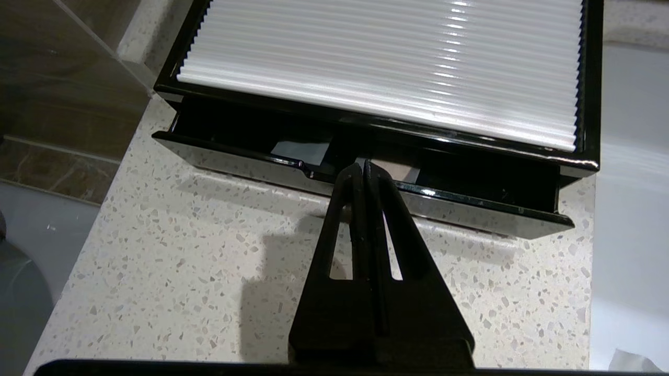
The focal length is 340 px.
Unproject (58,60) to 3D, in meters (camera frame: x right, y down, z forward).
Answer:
(-0.192, -0.091, 0.234)

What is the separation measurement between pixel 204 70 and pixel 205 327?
0.485 feet

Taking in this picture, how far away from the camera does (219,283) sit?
0.21 meters

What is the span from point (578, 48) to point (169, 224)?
0.838 ft

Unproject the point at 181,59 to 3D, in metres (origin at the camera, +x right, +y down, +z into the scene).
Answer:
(-0.081, -0.070, 0.179)

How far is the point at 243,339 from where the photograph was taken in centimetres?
19.9

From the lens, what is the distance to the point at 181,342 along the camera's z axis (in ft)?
0.66

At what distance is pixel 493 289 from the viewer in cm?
19.8

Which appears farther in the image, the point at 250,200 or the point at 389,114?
the point at 250,200

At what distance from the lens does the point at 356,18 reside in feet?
0.59

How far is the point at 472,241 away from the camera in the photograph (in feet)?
0.68

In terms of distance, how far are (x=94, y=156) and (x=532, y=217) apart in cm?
62.6

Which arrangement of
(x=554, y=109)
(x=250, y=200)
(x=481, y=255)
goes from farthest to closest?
(x=250, y=200), (x=481, y=255), (x=554, y=109)

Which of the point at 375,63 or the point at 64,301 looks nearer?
the point at 375,63

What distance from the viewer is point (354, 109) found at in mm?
162

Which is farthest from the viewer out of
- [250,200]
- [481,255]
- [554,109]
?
[250,200]

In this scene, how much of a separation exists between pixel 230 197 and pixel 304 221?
5.3 cm

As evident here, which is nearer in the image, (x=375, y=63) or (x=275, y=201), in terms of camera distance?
(x=375, y=63)

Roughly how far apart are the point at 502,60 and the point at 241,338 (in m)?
0.21

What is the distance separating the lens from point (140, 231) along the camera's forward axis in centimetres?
22.4

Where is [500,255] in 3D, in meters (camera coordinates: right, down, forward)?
(0.099, 0.039, 0.203)

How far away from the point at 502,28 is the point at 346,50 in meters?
0.08

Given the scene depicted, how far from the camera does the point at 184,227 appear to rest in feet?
0.73
